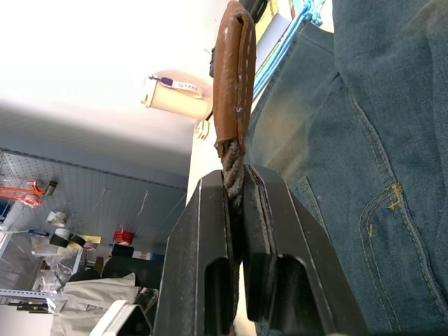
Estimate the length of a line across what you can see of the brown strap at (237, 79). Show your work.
Physical size ≈ 1.1 cm
Opposite edges: (214, 78), (253, 80)
Apparent size = √((253 − 214)² + (80 − 78)²) = 39 px
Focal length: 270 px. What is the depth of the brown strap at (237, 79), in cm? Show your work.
Distance from the camera = focal length × physical size ÷ apparent size = 270 × 1.1 ÷ 39 = 7.6 cm
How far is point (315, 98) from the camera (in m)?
0.325
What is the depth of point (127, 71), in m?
0.746
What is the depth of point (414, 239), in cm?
17.8
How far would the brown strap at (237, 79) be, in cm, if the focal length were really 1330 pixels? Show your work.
Distance from the camera = focal length × physical size ÷ apparent size = 1330 × 1.1 ÷ 39 = 37.5 cm
